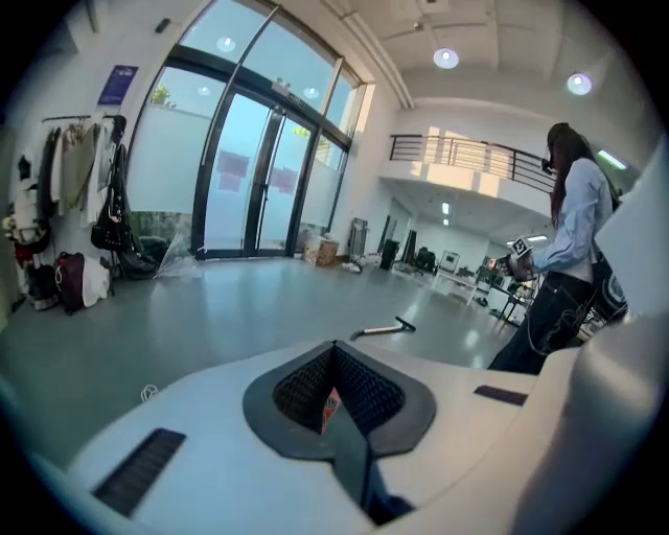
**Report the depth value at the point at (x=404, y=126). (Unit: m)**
3.508 m.

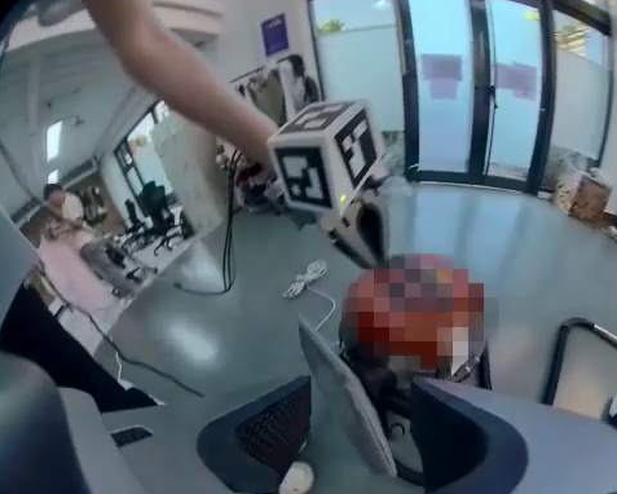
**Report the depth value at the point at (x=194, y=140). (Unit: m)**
2.552 m.

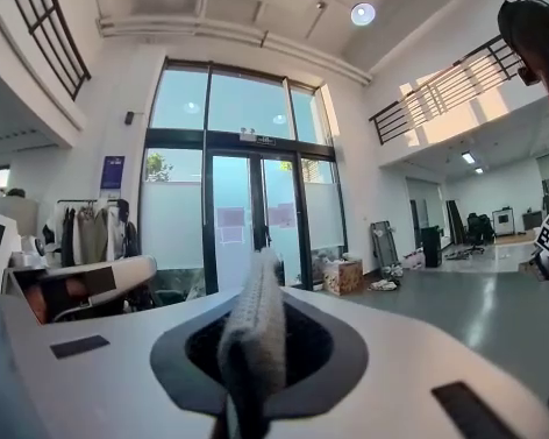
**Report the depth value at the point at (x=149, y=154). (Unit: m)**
2.201 m.

